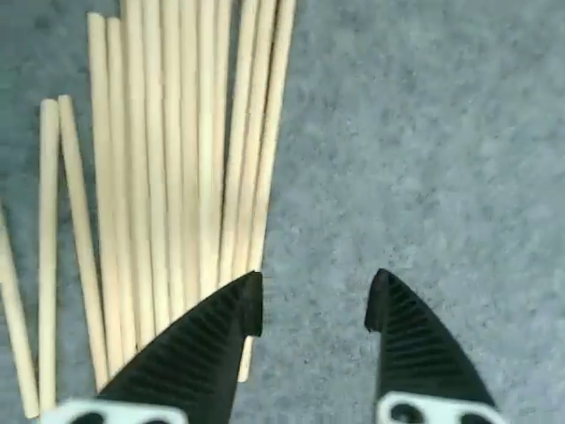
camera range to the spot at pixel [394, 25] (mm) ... 160
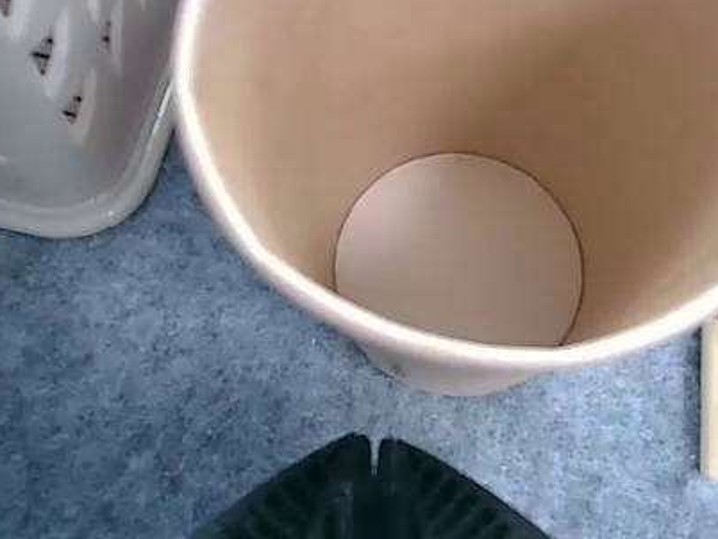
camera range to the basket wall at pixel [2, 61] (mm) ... 132
